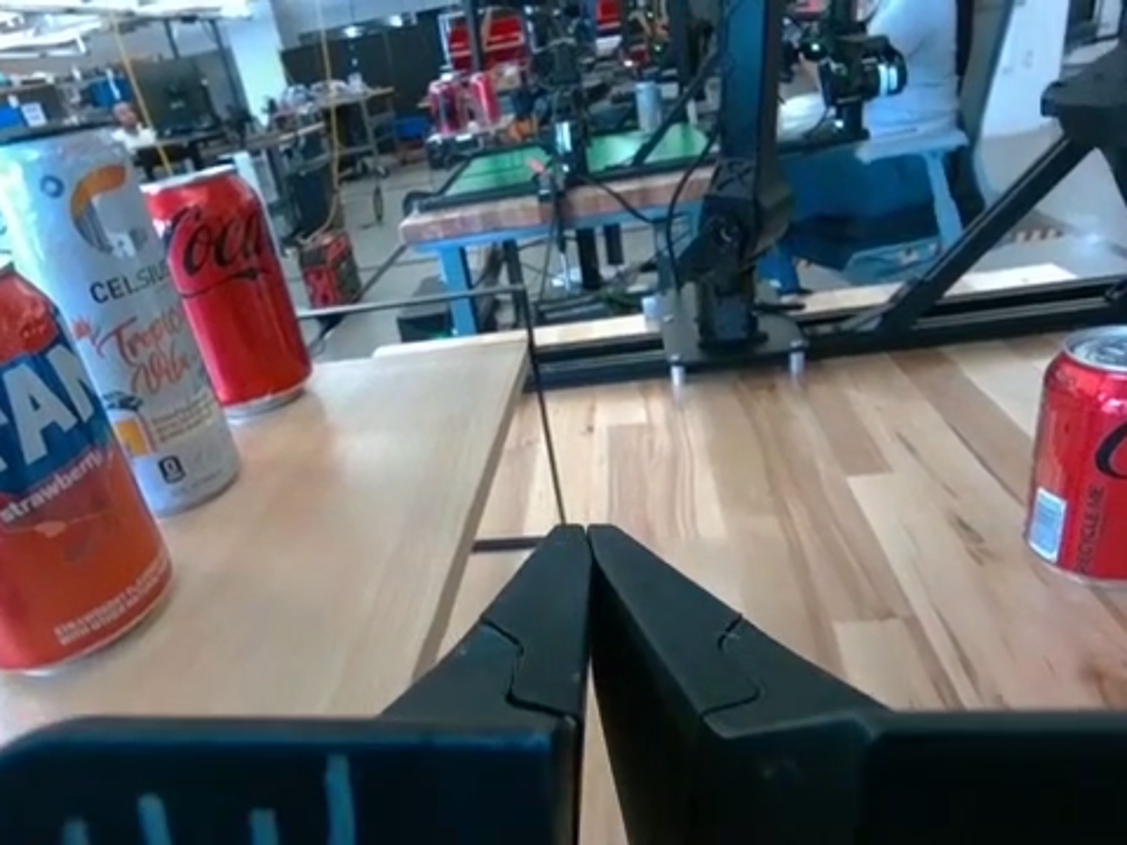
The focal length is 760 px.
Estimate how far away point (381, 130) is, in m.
5.266
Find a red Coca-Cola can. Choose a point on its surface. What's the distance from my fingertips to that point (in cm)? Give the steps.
Where the fingertips would meet: pixel (590, 563), depth ≈ 11.0 cm
Red Coca-Cola can: pixel (203, 203), depth ≈ 36.9 cm
Ahead = object depth − fingertip depth = 36.9 − 11.0 = 25.9 cm
Right of the fingertips ≈ -16.4 cm
Down from the fingertips ≈ -13.0 cm
Distance = √(ahead² + right² + down²) = √(25.9² + (-16.4)² + (-13.0)²) = 33.3 cm
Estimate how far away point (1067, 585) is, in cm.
39.8
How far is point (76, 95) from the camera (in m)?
4.598
